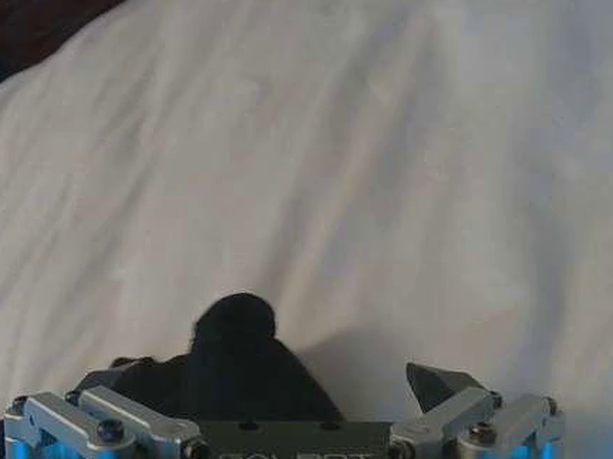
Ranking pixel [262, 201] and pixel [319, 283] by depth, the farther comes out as pixel [262, 201].
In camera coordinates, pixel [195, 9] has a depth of 84 cm.
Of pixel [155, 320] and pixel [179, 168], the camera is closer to pixel [155, 320].
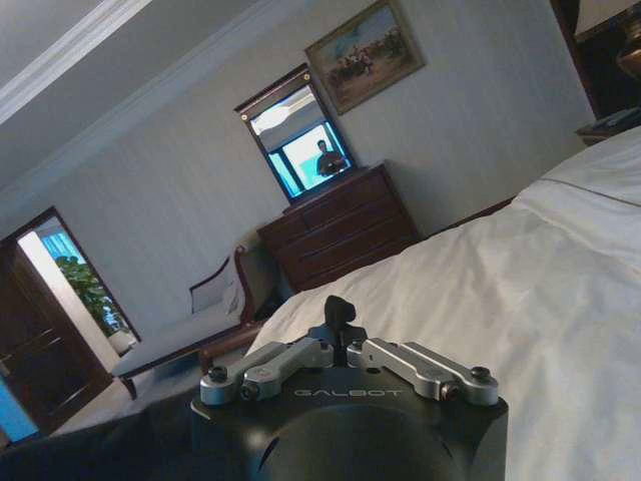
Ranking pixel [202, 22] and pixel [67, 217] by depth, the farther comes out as pixel [67, 217].
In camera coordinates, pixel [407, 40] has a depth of 306 cm.
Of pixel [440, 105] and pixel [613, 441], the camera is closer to pixel [613, 441].
